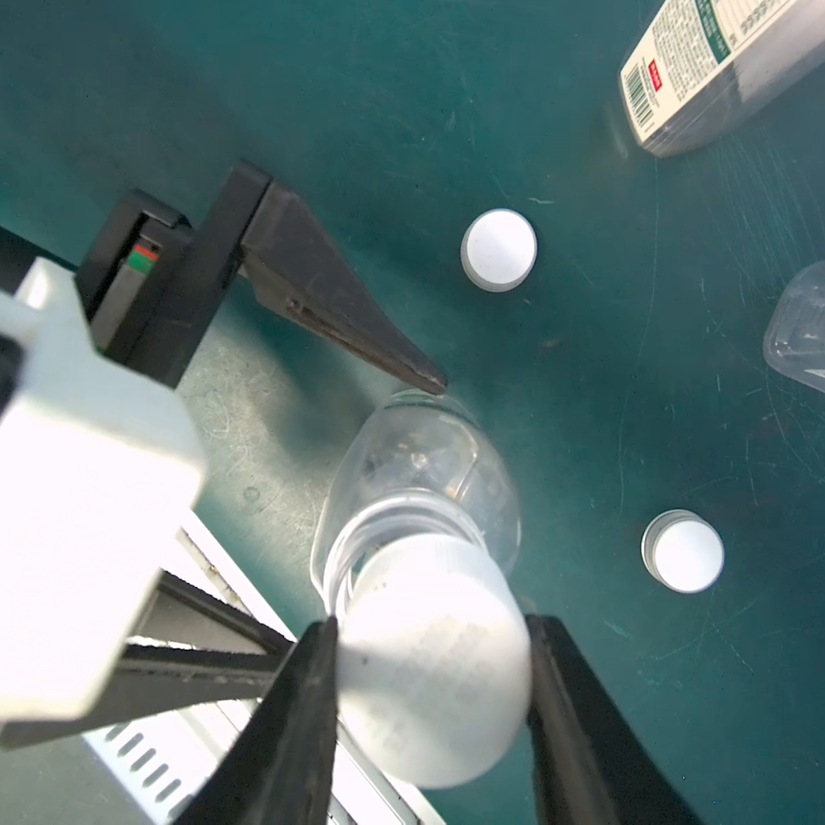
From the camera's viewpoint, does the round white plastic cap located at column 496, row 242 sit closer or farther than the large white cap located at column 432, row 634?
Farther
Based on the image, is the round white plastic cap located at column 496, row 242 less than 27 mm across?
No
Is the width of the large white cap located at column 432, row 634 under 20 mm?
No
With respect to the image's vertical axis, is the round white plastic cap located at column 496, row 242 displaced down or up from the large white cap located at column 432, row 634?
Up
